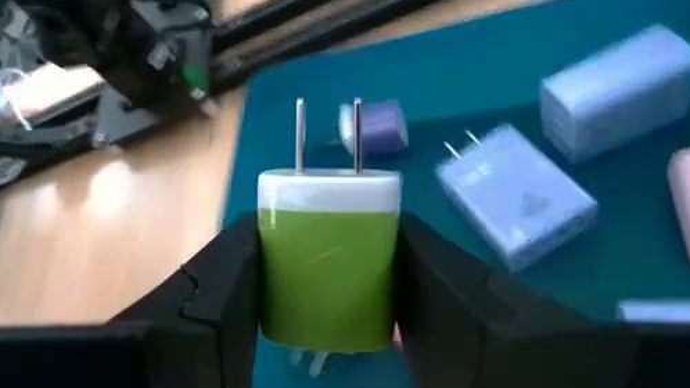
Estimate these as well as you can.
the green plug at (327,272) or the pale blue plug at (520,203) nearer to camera green plug
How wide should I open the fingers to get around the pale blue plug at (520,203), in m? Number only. 0.06
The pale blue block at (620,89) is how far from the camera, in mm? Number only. 195
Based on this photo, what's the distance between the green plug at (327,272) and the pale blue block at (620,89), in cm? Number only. 18
